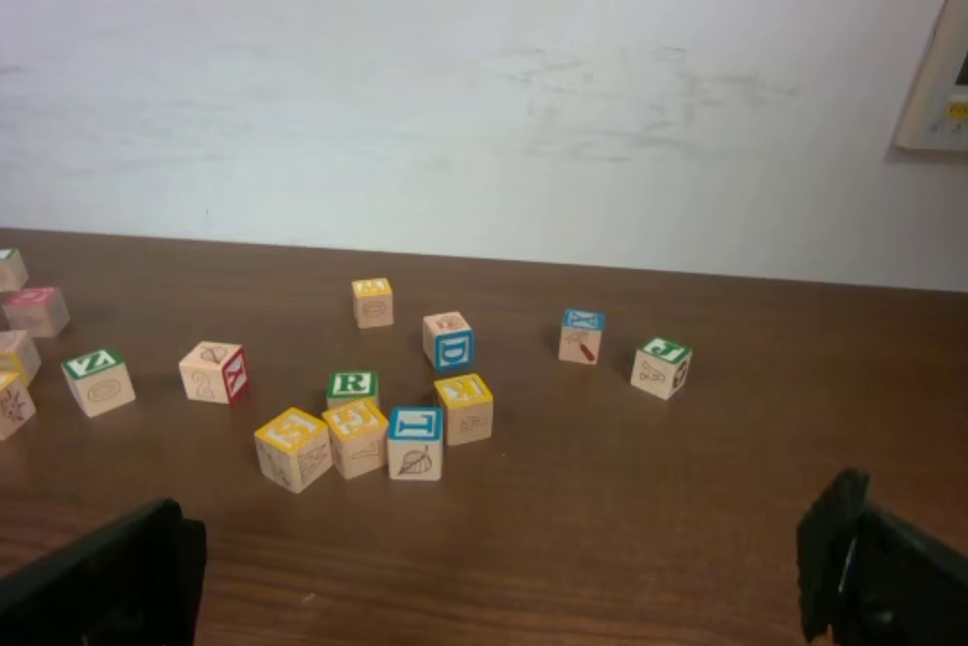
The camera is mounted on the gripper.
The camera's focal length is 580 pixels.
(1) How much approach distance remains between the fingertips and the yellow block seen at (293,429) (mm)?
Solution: Still 204mm.
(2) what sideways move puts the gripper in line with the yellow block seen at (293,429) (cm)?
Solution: For the yellow block seen at (293,429): 10.4cm to the left.
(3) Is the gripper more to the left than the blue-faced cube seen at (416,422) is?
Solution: no
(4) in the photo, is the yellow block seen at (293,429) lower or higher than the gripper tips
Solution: The yellow block seen at (293,429) is higher in the photo.
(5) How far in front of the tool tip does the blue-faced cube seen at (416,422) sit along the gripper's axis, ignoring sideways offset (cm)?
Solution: Estimated 21.3cm.
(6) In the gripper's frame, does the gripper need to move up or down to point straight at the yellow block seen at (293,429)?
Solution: To aim directly at the yellow block seen at (293,429), the end effector must shift, in its own frame, down.
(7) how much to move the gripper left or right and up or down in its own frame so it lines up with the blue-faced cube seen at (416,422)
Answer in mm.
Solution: To center the blue-faced cube seen at (416,422) on the tool axis, the gripper moves 35mm to the left and 124mm down.
